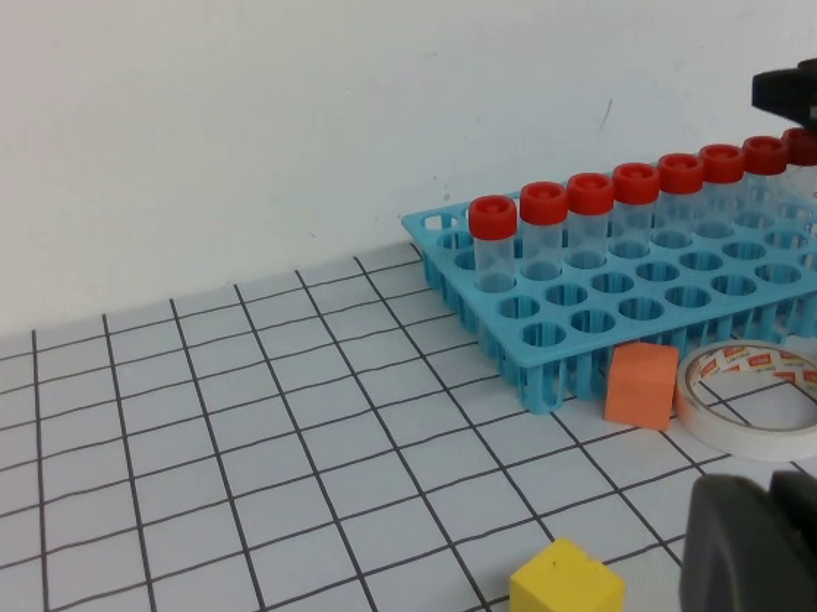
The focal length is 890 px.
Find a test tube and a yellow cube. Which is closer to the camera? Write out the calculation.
Test tube: at (494, 218), depth ≈ 51.7 cm
Yellow cube: at (565, 596), depth ≈ 36.1 cm
Depths: 36.1 < 51.7
Closer: yellow cube
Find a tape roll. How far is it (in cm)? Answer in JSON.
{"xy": [718, 431], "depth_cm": 48.3}
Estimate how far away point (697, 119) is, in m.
0.761
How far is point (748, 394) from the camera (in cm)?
52.7
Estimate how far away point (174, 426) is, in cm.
51.2
